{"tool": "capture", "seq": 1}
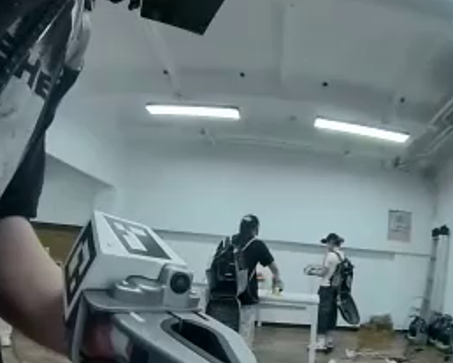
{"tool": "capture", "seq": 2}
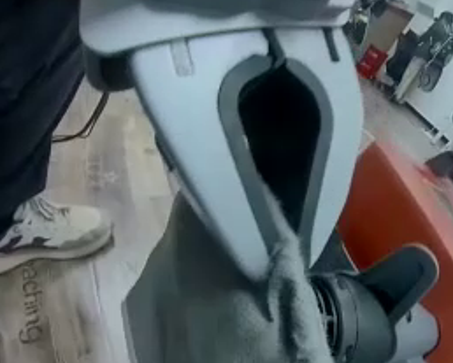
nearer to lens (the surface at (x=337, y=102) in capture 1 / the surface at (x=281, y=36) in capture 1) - The surface at (x=281, y=36) in capture 1.
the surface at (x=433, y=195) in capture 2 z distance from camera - 16 centimetres.
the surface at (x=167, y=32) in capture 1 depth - 337 centimetres.
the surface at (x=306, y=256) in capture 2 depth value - 11 centimetres.
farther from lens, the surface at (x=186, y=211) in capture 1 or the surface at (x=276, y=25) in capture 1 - The surface at (x=186, y=211) in capture 1.
